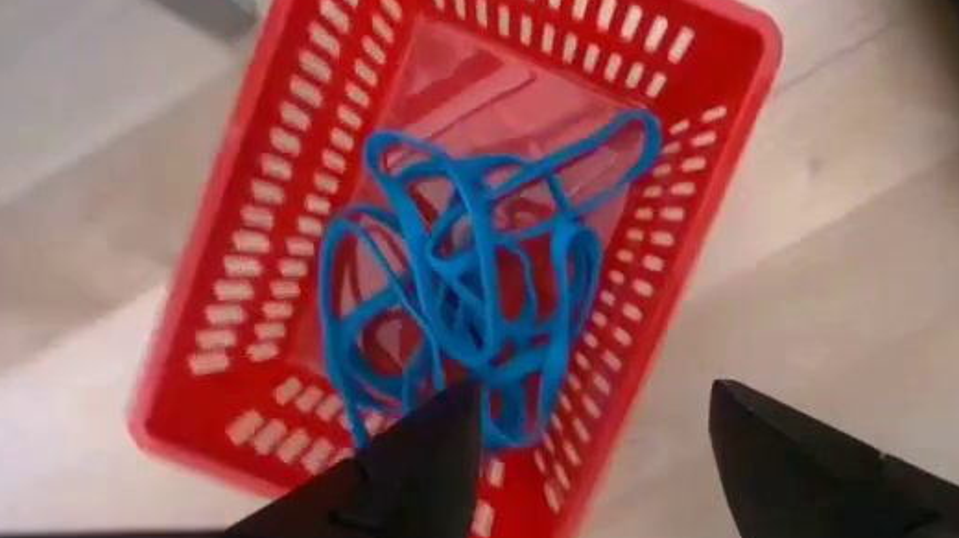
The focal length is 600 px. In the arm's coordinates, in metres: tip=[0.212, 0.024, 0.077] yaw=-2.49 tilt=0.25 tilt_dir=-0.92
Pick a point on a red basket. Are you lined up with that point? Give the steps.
Red basket: pixel (255, 374)
Where the gripper would land: (581, 337)
Gap right in the picture ≈ -0.098 m
Gap up in the picture ≈ -0.012 m
Picture right, in the arm's axes = (cos(yaw), sin(yaw)) = (cos(-2.49), sin(-2.49)) = (-0.795, -0.606)
Picture up, in the arm's axes = (-sin(yaw), cos(yaw)) = (0.606, -0.795)
Move = gap right × picture right + gap up × picture up = -0.098 × (-0.795, -0.606) + (-0.012) × (0.606, -0.795) = (0.071, 0.069) m
Target = tip + move = (0.212, 0.024) + (0.071, 0.069) = (0.283, 0.093) m
Length of the move = √(0.071² + 0.069²) = 0.099 m
Lined up (within 0.02 m)? 0.099 ≥ 0.02, so no
